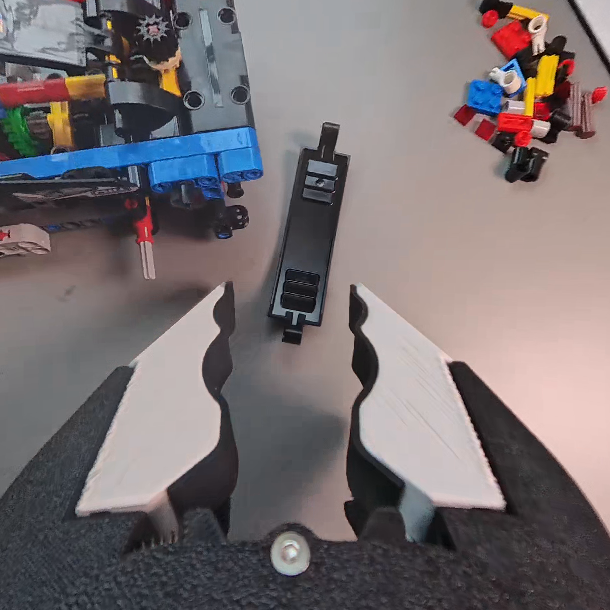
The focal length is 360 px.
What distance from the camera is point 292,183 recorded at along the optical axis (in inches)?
6.97

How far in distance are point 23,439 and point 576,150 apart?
0.970 ft

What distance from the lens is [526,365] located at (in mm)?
169

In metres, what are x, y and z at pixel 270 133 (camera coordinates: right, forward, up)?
(-0.017, 0.181, 0.084)

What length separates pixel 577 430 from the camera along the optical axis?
16.6 centimetres

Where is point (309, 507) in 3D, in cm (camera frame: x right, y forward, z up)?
(0.2, 14.9, -8.7)

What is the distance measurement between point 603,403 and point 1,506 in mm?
221

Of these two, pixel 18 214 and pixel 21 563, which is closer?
pixel 21 563

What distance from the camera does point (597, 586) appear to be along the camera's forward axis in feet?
0.17

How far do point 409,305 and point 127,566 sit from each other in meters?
0.15

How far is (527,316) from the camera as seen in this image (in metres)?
0.17

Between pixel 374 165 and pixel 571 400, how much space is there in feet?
0.48

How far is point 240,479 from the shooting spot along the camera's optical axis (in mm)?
148

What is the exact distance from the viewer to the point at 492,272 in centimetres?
17.7

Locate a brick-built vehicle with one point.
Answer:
(98,89)

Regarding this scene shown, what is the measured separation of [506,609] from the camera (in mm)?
45

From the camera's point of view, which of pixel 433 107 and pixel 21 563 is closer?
pixel 21 563
